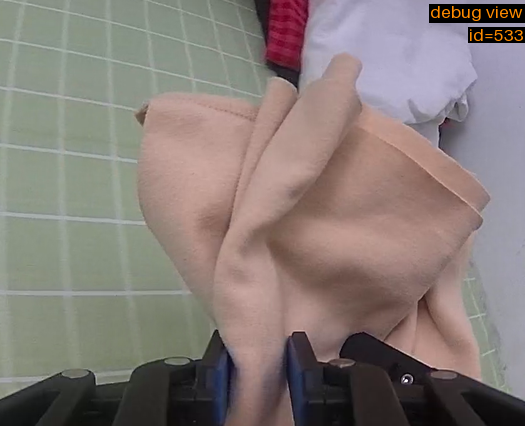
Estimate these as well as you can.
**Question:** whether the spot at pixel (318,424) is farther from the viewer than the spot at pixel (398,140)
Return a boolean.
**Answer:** False

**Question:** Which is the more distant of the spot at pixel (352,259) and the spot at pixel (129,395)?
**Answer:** The spot at pixel (352,259).

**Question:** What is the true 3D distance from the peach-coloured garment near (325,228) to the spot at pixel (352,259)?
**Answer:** 0.5 inches.

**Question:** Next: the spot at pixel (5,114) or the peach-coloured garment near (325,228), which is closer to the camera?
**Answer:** The peach-coloured garment near (325,228).

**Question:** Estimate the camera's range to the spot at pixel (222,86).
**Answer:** 16.2 inches.

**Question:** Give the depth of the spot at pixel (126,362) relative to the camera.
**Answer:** 9.6 inches.

